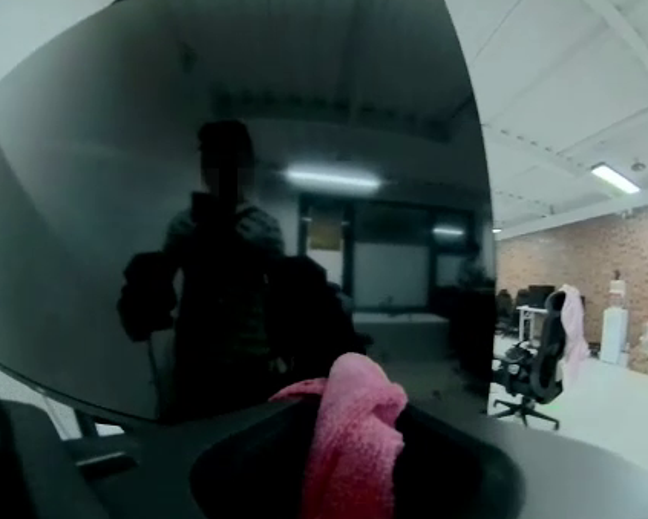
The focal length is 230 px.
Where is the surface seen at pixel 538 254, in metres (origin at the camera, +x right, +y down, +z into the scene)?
(4.160, -0.184, 3.405)

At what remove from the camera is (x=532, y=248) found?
3559 millimetres

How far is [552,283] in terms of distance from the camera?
3.033 m

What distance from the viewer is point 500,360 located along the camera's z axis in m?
1.349

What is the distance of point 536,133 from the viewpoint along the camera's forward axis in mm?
1739

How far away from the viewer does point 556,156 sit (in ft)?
6.294

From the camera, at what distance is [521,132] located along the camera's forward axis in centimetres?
181.1

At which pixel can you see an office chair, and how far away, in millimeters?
(540, 359), 1061 millimeters

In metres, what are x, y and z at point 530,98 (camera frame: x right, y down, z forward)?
(1.756, -1.502, 1.359)

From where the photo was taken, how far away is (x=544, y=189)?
2.644m

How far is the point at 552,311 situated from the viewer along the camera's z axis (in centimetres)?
108.7
